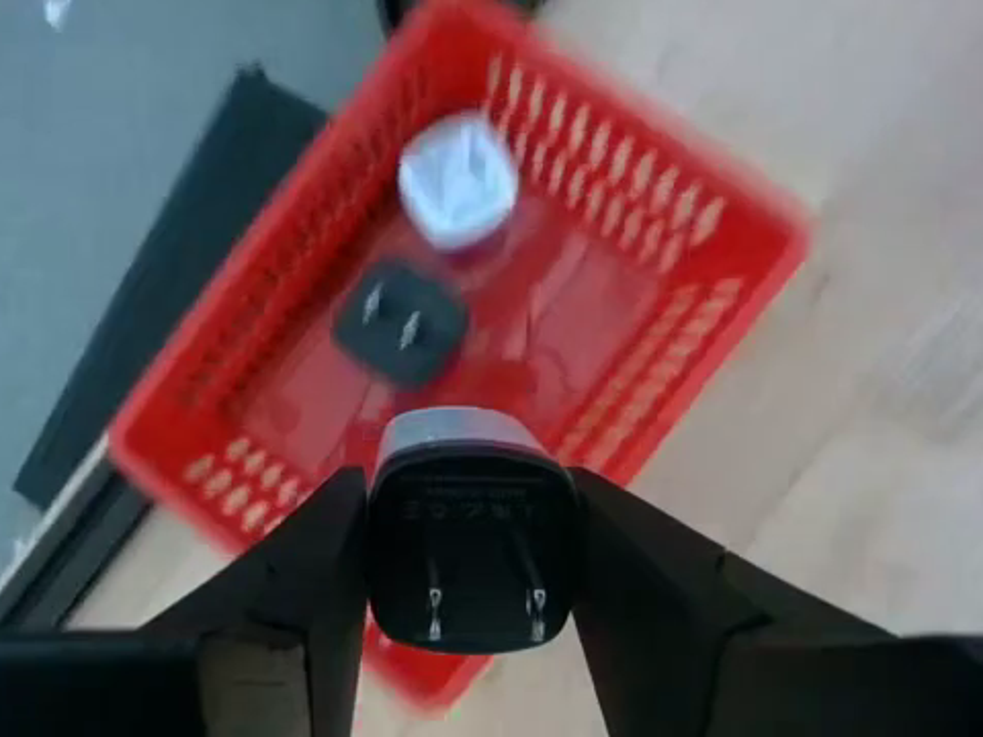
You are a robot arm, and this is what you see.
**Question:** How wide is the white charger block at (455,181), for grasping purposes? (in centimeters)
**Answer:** The width across the white charger block at (455,181) works out to 3.2 cm.

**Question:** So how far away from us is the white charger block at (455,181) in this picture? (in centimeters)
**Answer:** From the viewpoint of this photo, the white charger block at (455,181) is 18.1 cm away.

